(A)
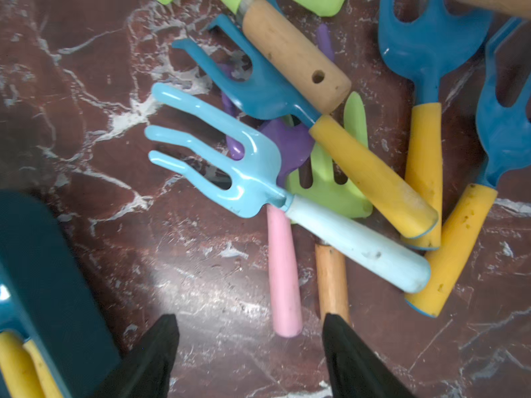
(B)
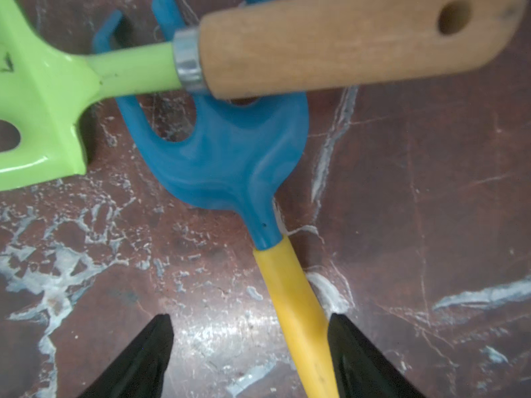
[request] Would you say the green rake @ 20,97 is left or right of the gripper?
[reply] Left
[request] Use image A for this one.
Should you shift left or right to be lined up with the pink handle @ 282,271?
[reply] Right
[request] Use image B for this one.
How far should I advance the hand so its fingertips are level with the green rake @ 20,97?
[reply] 31 mm
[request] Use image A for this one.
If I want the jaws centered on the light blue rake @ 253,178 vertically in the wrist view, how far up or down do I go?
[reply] Up by 25 mm
